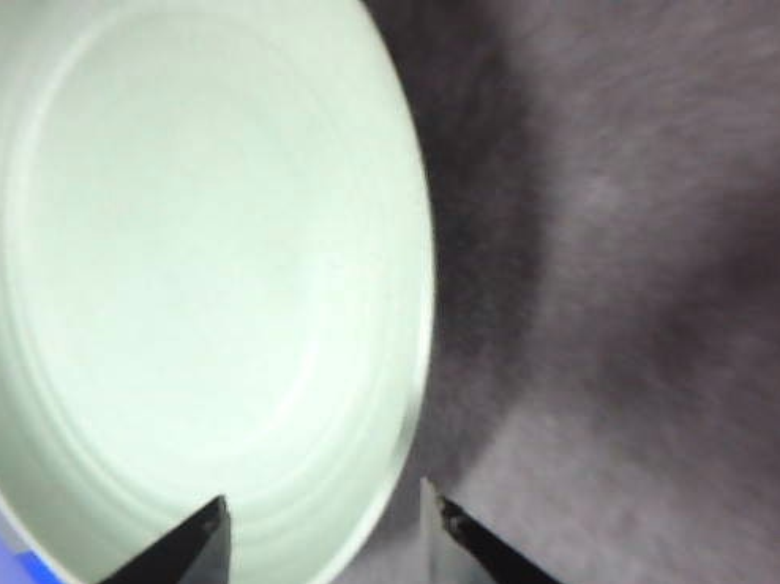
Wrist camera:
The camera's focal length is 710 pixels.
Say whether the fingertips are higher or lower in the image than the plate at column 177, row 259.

lower

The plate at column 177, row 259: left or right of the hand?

left

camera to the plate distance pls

~20.7 centimetres

